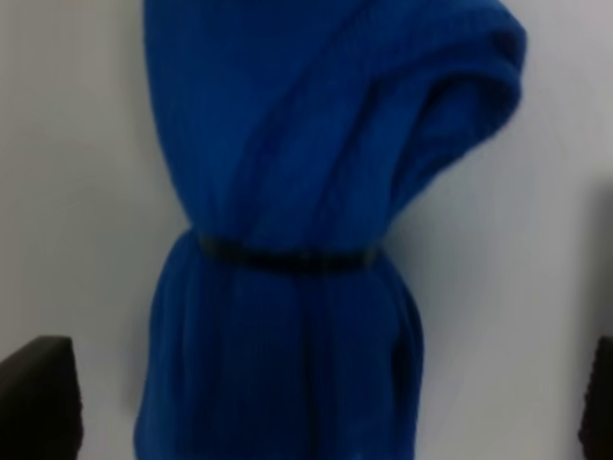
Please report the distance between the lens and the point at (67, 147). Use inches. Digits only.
7.6
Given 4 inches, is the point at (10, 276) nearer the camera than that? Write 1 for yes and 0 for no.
0
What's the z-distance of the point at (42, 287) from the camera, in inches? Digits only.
8.0
